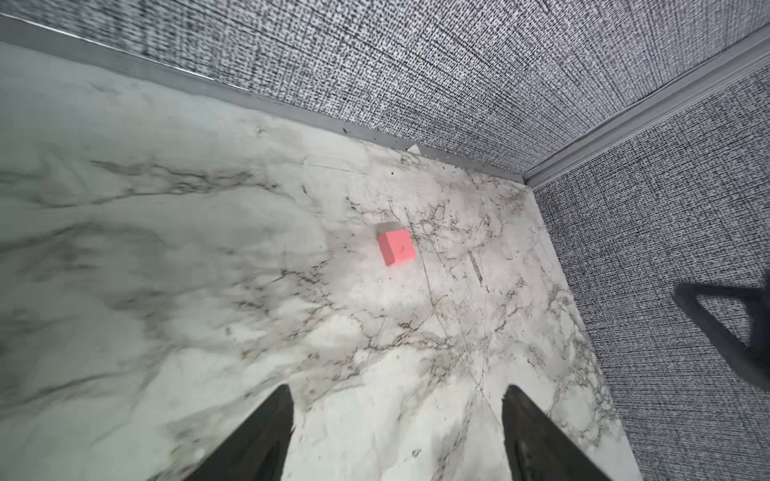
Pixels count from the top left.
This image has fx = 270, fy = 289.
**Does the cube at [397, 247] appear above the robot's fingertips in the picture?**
Yes.

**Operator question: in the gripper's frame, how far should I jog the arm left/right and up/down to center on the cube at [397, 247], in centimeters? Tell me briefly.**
It's 0.4cm to the right and 2.8cm down.

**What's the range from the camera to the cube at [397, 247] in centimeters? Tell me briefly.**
The cube at [397, 247] appears at a camera distance of 25.6cm.

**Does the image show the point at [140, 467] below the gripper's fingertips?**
Yes.

